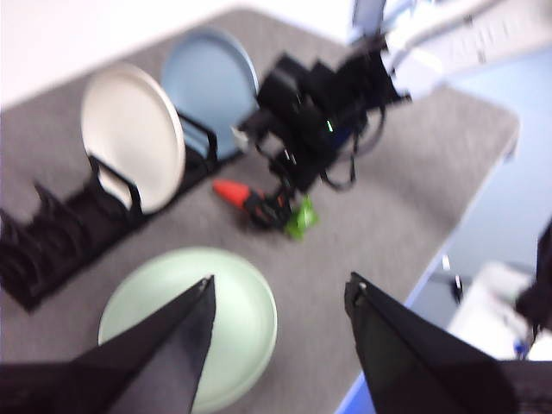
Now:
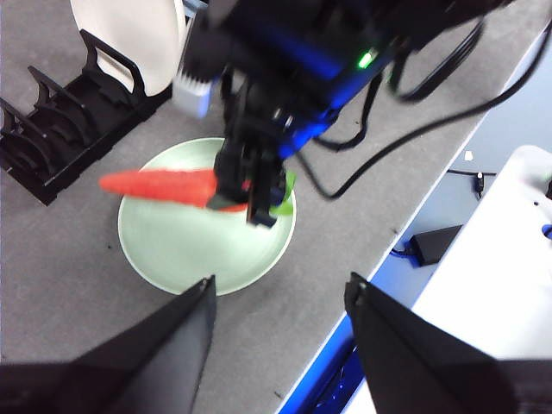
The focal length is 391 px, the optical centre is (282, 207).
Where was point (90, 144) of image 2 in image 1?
[82, 254]
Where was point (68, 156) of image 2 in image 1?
[58, 265]
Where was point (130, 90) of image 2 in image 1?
[126, 206]
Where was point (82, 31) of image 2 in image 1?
[88, 151]
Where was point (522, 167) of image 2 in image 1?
[491, 282]
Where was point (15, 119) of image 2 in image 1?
[12, 230]
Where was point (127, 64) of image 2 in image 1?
[126, 181]
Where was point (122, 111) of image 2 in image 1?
[117, 223]
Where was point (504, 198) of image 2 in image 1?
[477, 313]
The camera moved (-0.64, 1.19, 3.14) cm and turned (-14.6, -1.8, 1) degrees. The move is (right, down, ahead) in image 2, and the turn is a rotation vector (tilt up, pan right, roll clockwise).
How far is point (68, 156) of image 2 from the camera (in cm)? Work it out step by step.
Match in image 1: (58, 265)
Lens distortion: small
With the camera's turn undone = (58, 265) rotated by (14.6, 1.8, -1) degrees = (76, 168)
Parallax in y = 168 - 156 = 12 px
Pixels from centre = 168 - 207 = -39 px
Depth = (focal length · move down - pixels from centre · move ahead) / parallax = (391 · 1.19 - (-39) · 3.14) / 12 = (465.29 - (-122.46)) / 12 = 587.75 / 12 = 49.0 cm
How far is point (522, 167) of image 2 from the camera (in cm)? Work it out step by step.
Match in image 1: (491, 282)
Lens distortion: small
With the camera's turn undone = (491, 282) rotated by (14.6, 1.8, -1) degrees = (504, 178)
Parallax in x = 504 - 522 = -18 px
Pixels from centre = 504 - 282 = 222 px
Depth = (focal length · move right - pixels from centre · move ahead) / parallax = (391 · (-0.64) - 222 · 3.14) / (-18) = (-250.24 - 697.08) / (-18) = -947.32 / (-18) = 52.6 cm
